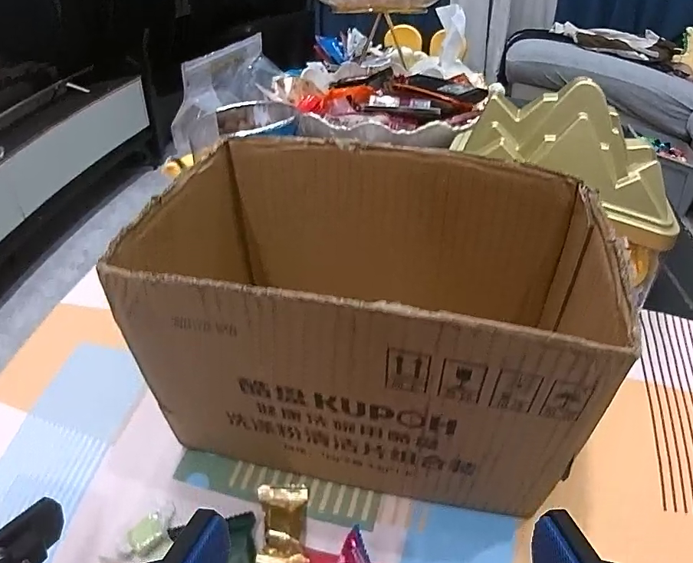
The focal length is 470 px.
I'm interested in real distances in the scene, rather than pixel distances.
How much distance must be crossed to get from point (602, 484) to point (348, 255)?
0.770 ft

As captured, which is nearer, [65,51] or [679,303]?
[679,303]

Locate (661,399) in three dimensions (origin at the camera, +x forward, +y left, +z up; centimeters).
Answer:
(30.8, -25.1, -8.2)

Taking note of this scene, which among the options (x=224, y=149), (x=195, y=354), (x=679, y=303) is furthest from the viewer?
(x=679, y=303)

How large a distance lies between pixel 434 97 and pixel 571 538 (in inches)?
18.72

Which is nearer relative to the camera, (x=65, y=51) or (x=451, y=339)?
(x=451, y=339)

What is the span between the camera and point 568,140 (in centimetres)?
33.5

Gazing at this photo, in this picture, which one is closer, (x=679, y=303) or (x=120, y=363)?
(x=120, y=363)

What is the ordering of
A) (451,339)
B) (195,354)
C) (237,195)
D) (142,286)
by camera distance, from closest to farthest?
1. (451,339)
2. (142,286)
3. (195,354)
4. (237,195)

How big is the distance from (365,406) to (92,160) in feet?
5.080

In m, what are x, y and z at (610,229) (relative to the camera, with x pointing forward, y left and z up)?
(0.209, -0.129, 0.031)

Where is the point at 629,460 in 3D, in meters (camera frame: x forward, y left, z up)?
(0.267, -0.196, -0.115)

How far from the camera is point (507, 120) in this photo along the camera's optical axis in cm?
36.3

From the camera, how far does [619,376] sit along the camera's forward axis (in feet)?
0.496

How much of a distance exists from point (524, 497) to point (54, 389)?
14.42 inches

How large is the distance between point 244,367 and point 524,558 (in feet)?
0.618

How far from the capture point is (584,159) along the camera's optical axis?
0.335 meters

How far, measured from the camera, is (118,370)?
0.351m

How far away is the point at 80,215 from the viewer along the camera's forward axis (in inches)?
59.54

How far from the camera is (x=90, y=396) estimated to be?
0.330 m

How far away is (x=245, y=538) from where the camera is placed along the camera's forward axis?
0.230m

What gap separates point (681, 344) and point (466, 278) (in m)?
0.232

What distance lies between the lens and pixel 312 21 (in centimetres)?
237.3
